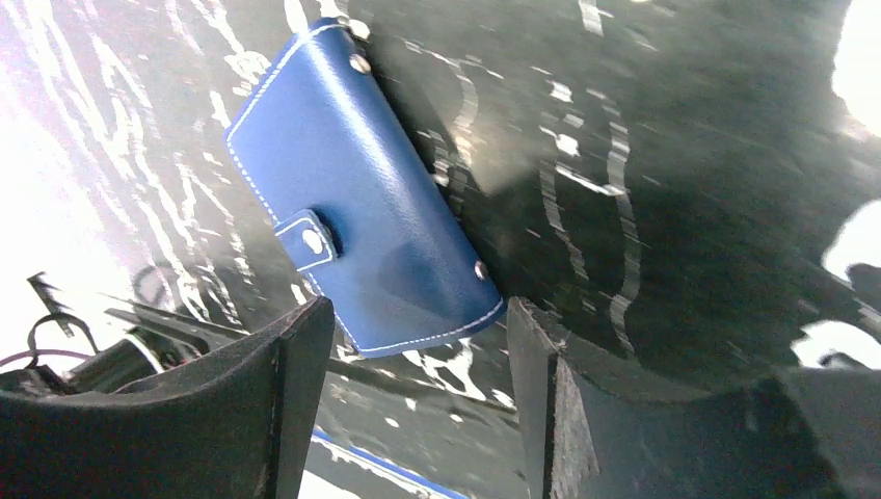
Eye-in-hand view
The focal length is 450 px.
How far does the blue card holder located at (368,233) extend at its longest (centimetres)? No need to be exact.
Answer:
It comes to about 11 centimetres.
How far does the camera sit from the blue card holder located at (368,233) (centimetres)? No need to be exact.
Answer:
Around 15 centimetres.
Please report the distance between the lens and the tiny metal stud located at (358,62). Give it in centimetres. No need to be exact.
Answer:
Roughly 13 centimetres.
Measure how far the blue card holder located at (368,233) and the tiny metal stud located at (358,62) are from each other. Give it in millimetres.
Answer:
I get 53 millimetres.
